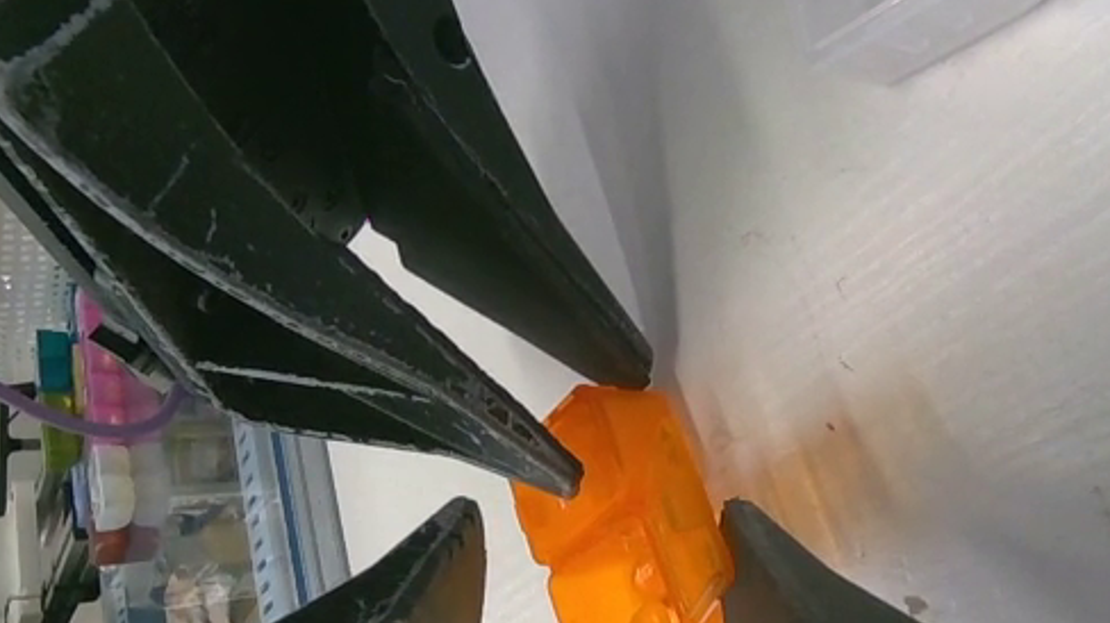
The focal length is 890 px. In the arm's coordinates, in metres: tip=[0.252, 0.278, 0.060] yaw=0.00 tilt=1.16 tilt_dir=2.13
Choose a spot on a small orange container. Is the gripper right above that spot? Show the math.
Small orange container: pixel (635, 551)
Going straight down, the gripper lands at: (775, 500)
Offset right in the picture ≈ -0.018 m
Offset up in the picture ≈ -0.011 m
Picture right, in the arm's axes = (cos(yaw), sin(yaw)) = (cos(0.00), sin(0.00)) = (1.000, 0.000)
Picture up, in the arm's axes = (-sin(yaw), cos(yaw)) = (0.000, 1.000)
Move = offset right × picture right + offset up × picture up = -0.018 × (1.000, 0.000) + (-0.011) × (0.000, 1.000) = (-0.018, -0.011) m
Goal = tip + move = (0.252, 0.278) + (-0.018, -0.011) = (0.234, 0.267) m
Length of the move = √((-0.018)² + (-0.011)²) = 0.021 m
Lined up (within 0.02 m)? 0.021 ≥ 0.02, so no
